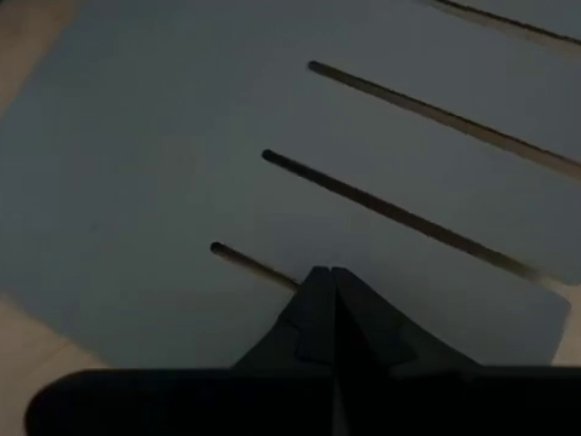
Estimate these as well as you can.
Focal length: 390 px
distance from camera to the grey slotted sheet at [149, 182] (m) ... 0.13
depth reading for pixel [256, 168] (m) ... 0.13
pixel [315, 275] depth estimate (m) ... 0.10
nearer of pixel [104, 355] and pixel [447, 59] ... pixel [104, 355]
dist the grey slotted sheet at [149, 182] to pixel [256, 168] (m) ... 0.04
